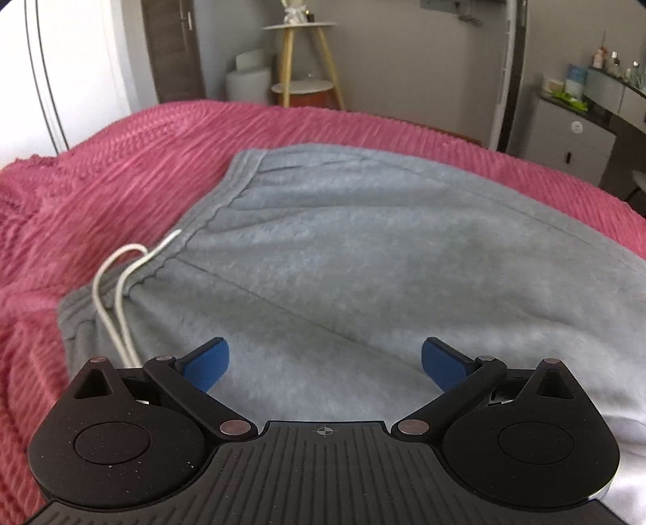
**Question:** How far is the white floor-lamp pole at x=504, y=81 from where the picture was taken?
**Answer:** 43.1 inches

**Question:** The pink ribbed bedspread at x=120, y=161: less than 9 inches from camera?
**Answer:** No

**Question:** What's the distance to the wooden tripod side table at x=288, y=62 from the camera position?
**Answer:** 61.9 inches

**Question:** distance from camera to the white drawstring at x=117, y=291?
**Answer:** 9.0 inches

